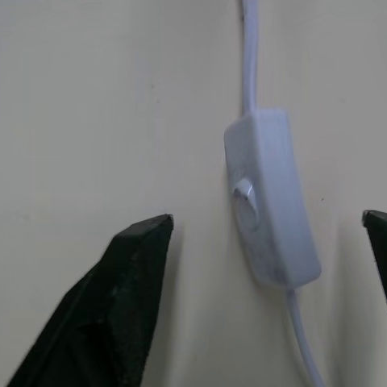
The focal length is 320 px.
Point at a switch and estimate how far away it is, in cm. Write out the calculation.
Pixel: (269, 206)
Opposite edges: (249, 112), (288, 288)
Apparent size = √((288 - 249)² + (288 - 112)²) = 180 px
True size ≈ 5.6 cm
Depth = focal length × true size / apparent size = 320 × 5.6 / 180 = 10.0 cm
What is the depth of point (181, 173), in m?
0.124
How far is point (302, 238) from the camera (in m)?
0.097
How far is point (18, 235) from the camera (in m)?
0.112
